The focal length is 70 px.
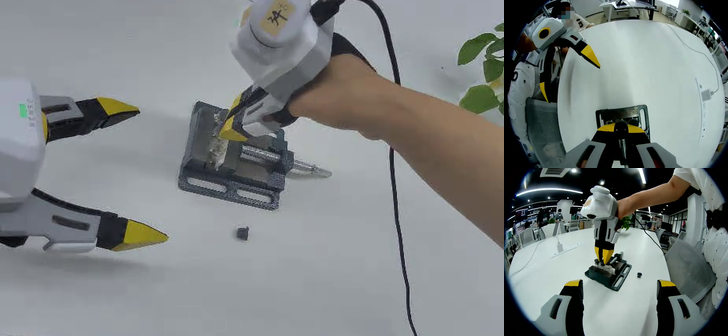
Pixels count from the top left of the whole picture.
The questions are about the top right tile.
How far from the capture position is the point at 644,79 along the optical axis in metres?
0.201

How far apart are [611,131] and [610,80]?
152mm

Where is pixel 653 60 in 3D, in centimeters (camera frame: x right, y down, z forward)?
(11.4, -9.6, 21.5)

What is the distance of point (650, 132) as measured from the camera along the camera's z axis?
16.2cm

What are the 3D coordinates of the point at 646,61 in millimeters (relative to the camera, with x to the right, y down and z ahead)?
(87, -89, 217)

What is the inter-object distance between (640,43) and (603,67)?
0.171 m

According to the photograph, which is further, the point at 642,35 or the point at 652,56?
the point at 642,35

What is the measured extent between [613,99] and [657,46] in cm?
26.0

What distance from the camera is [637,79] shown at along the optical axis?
0.667 feet

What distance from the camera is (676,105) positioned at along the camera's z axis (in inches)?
6.67

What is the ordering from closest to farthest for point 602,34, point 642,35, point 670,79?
point 670,79
point 642,35
point 602,34

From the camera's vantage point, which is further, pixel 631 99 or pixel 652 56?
pixel 652 56

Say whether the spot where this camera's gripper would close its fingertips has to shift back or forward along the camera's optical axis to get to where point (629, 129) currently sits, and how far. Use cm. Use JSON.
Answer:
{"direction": "back", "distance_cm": 3.8}

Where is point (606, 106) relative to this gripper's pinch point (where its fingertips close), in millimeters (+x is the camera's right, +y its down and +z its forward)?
(-37, -14, 69)

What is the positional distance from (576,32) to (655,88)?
23.8cm

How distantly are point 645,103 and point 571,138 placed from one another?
0.880 feet

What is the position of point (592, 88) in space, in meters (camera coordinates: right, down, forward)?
(-0.079, -0.002, 0.213)

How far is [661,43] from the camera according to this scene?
0.768ft

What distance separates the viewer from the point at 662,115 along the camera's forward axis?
0.557ft

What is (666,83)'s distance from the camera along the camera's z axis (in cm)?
19.1

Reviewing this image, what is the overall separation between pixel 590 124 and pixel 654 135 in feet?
0.596

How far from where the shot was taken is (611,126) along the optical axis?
3.72 inches

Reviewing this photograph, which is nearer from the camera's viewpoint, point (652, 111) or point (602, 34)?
point (652, 111)

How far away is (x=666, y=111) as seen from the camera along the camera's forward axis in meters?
0.170

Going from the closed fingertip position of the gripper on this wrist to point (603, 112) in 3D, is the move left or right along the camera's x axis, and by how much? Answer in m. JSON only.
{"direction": "left", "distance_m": 0.037}

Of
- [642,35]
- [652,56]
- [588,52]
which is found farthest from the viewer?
[642,35]

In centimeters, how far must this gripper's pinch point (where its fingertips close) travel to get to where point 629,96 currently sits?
8.4
